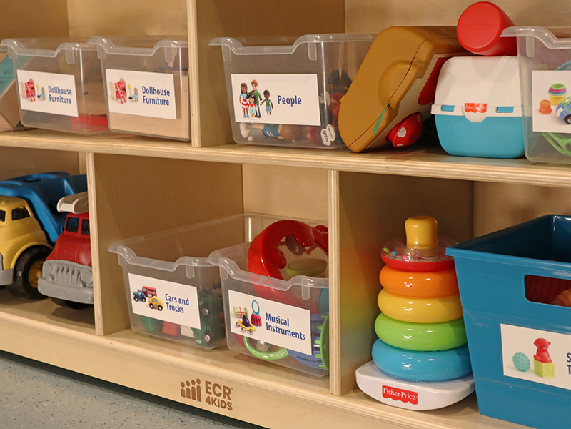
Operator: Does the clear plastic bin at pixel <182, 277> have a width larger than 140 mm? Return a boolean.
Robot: True
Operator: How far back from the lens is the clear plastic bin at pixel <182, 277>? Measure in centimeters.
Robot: 140.4 cm from the camera.
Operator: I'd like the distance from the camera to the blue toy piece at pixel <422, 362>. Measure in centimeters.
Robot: Its depth is about 119.8 cm.
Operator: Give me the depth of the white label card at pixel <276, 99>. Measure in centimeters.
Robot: 125.9 cm from the camera.
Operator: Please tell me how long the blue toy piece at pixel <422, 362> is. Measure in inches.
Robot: My estimate is 4.7 in.
